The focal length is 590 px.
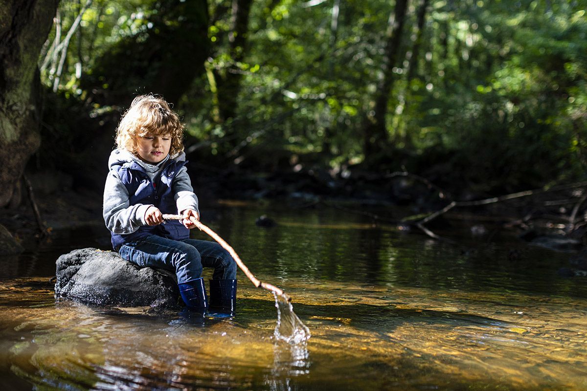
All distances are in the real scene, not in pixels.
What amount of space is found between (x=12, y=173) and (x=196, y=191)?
9795 mm

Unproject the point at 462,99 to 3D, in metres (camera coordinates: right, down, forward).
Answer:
(6.99, -3.97, 24.23)

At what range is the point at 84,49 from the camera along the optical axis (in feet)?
39.7

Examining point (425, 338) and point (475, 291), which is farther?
point (475, 291)

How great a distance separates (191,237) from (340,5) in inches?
892

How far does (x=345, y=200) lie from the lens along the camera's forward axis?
1798 centimetres

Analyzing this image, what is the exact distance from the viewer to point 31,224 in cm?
805

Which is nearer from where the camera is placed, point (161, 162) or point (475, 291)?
point (161, 162)

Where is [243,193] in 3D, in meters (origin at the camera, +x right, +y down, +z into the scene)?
(-1.51, -0.05, 17.88)

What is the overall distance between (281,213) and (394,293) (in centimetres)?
777

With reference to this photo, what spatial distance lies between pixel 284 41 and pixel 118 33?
215 inches

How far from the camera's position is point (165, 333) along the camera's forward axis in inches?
138

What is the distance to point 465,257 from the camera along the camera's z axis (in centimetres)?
809

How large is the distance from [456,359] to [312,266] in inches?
135

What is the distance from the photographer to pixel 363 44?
16.5 m

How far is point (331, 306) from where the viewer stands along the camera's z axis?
15.4ft

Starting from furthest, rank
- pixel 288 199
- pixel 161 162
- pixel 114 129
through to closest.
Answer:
1. pixel 288 199
2. pixel 114 129
3. pixel 161 162

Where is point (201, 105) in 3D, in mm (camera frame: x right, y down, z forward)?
(-2298, -2261, 14719)

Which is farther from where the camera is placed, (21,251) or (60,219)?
(60,219)

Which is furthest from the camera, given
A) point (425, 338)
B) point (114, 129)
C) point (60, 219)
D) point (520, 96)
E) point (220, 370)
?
point (520, 96)

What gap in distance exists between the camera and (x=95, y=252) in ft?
15.4

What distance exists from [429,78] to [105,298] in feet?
92.8

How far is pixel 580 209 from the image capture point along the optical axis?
12.8m
